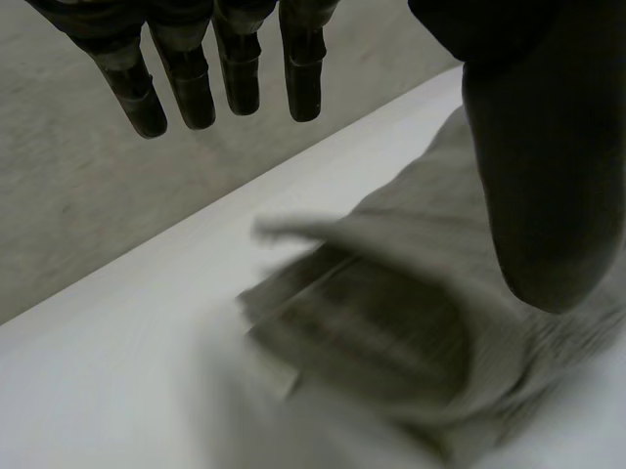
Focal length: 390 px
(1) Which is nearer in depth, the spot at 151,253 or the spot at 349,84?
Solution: the spot at 151,253
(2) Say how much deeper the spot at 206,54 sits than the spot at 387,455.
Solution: 15.1 inches
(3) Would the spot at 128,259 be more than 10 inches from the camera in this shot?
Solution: yes
